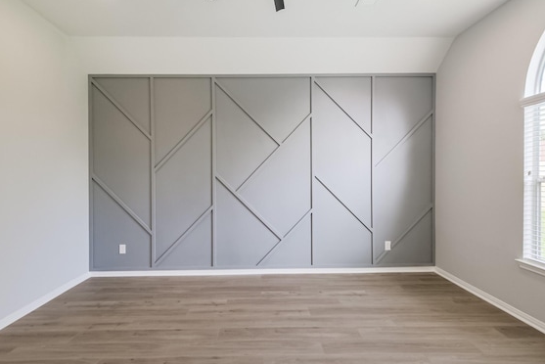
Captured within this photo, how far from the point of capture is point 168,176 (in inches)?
127

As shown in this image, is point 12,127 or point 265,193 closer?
point 12,127

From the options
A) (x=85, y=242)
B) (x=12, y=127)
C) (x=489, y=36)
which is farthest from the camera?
(x=85, y=242)

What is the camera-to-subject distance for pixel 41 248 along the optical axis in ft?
8.14

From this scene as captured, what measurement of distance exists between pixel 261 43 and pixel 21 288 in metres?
3.60

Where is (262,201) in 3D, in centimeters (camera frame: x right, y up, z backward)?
(-14, -25, -332)

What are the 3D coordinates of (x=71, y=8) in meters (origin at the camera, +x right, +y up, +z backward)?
(-2.01, 1.74, -2.29)

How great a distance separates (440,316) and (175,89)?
3.91 m

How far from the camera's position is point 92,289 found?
114 inches

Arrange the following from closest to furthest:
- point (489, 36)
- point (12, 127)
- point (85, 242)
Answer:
point (12, 127) → point (489, 36) → point (85, 242)

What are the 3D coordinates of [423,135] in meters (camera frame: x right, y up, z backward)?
(2.06, 0.65, -3.41)

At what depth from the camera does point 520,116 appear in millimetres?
2332

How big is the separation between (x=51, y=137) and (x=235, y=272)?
2689 mm

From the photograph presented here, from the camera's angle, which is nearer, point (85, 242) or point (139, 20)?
point (139, 20)

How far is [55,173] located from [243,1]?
2742mm

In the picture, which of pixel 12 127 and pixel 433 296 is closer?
pixel 12 127

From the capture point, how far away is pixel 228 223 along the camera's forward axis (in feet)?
10.8

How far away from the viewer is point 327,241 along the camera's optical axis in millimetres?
3395

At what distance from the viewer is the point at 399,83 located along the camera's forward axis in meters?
3.35

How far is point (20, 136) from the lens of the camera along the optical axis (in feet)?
7.32

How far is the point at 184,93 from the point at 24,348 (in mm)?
2925

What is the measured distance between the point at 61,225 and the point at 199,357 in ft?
7.38

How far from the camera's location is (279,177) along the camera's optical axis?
10.9ft
